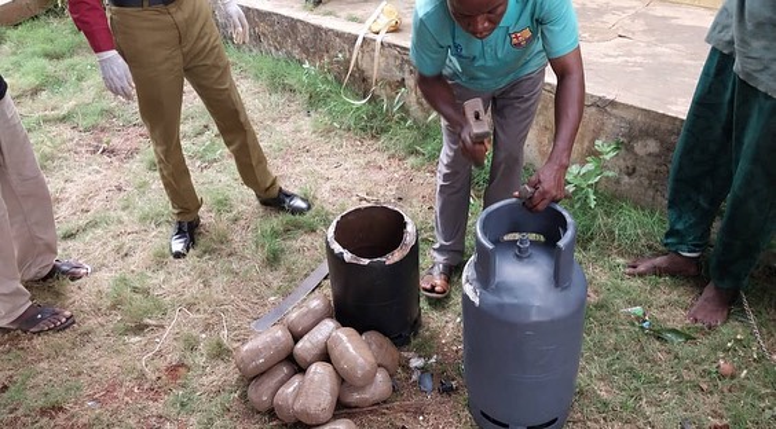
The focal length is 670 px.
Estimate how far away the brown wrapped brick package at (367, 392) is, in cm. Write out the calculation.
Opposite edges: (339, 402), (391, 380)
Physical span: about 21.1 cm
Span in pixels = sqrt((391 - 339)^2 + (402 - 380)^2) = 56 px
Distance from the camera = focal length * physical span / span in pixels = 670 * 21.1 / 56 = 252.4 cm
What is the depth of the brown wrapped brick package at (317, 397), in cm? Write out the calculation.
Opposite edges: (328, 363), (308, 425)
Physical span: about 23.3 cm
Span in pixels = sqrt((328 - 308)^2 + (425 - 363)^2) = 65 px
Distance from the camera = focal length * physical span / span in pixels = 670 * 23.3 / 65 = 240.2 cm
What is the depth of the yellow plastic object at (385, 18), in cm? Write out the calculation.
Opposite edges: (370, 25), (401, 25)
Physical span: about 19.4 cm
Span in pixels = 401 - 370 = 31 px
Distance from the camera = focal length * physical span / span in pixels = 670 * 19.4 / 31 = 419.3 cm
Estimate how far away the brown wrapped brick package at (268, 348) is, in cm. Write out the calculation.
Opposite edges: (237, 368), (291, 334)
Physical span: about 24.5 cm
Span in pixels = sqrt((291 - 237)^2 + (368 - 334)^2) = 64 px
Distance from the camera = focal length * physical span / span in pixels = 670 * 24.5 / 64 = 256.5 cm
